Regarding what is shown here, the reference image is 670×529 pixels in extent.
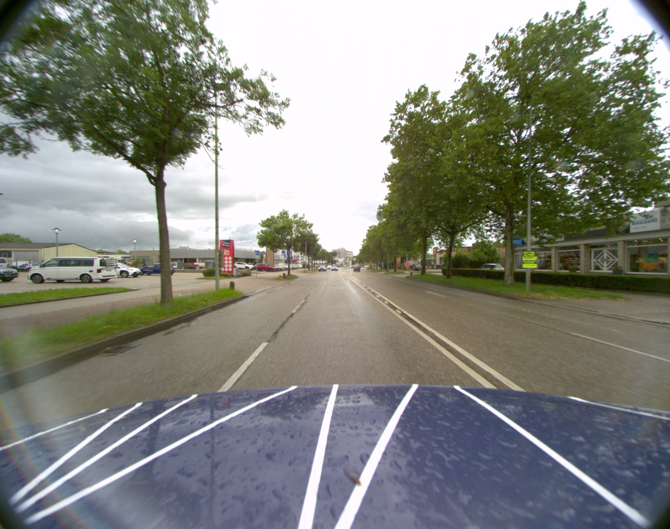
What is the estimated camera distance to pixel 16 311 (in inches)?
320

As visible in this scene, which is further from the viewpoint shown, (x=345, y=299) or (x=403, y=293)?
(x=403, y=293)

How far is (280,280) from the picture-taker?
2472 centimetres

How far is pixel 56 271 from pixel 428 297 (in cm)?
2591

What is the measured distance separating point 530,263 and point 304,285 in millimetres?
14604

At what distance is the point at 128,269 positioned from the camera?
24533 millimetres

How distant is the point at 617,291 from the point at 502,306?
8.33m

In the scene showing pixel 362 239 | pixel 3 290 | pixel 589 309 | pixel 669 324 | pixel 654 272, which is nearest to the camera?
pixel 669 324

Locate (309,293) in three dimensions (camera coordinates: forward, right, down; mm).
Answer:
(14446, -1636, 1584)

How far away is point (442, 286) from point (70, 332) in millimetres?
20609

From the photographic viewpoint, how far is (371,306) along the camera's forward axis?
9271mm

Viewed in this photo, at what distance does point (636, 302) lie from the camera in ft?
32.9

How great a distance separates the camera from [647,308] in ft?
29.6

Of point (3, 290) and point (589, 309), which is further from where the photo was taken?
point (3, 290)

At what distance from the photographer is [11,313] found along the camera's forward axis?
7796 mm

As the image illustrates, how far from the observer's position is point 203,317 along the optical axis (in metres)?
8.37

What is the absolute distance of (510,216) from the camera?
14.5 metres

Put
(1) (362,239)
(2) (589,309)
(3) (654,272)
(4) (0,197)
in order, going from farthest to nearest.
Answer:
1. (1) (362,239)
2. (4) (0,197)
3. (3) (654,272)
4. (2) (589,309)

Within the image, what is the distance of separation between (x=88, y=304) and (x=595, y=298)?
21482 mm

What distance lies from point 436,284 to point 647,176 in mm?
13066

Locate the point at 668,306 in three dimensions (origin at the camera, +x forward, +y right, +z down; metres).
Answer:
(9.16, 12.93, 1.52)

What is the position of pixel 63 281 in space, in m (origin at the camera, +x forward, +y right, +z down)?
(17.50, -20.28, 1.05)
